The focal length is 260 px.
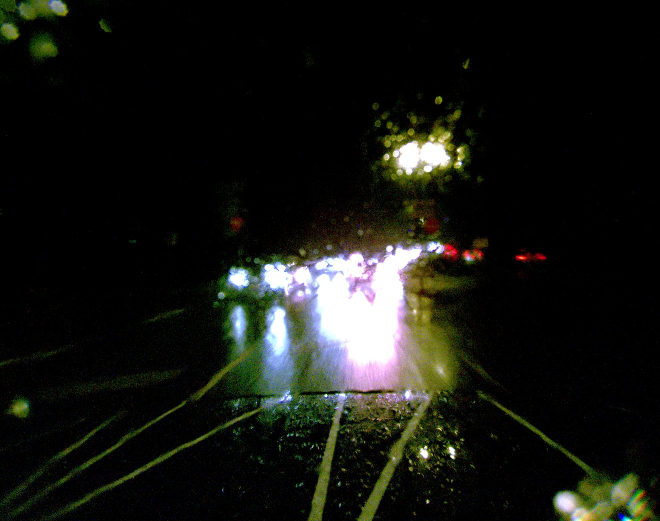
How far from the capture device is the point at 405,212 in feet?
42.6

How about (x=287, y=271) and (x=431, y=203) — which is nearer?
(x=287, y=271)

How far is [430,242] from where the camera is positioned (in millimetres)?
23293

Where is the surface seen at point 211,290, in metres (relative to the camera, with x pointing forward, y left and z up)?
(13.48, 5.85, -1.49)

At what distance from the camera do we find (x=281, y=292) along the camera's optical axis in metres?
9.59

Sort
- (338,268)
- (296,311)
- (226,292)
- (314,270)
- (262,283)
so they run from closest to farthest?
(296,311) < (262,283) < (226,292) < (338,268) < (314,270)

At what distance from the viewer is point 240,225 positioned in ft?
47.1

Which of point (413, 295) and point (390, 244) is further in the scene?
point (390, 244)

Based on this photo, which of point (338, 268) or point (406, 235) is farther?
point (338, 268)

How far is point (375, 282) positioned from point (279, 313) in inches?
261

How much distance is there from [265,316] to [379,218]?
8.23 m

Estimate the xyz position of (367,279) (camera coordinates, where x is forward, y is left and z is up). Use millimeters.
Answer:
(13245, -1935, -942)

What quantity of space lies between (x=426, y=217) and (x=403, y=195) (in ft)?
5.19

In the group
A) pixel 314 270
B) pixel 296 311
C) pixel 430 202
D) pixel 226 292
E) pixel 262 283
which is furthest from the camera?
pixel 314 270

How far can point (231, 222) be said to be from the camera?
14358 mm

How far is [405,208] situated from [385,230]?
4.67ft

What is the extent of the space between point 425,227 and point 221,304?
31.6 feet

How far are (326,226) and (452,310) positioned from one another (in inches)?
1863

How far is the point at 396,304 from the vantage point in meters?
8.70

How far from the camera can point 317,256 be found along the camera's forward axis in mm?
47261

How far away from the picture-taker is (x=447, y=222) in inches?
488

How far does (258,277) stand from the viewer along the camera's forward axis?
936 cm

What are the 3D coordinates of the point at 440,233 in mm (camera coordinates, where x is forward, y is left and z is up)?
(12468, -5339, 1324)
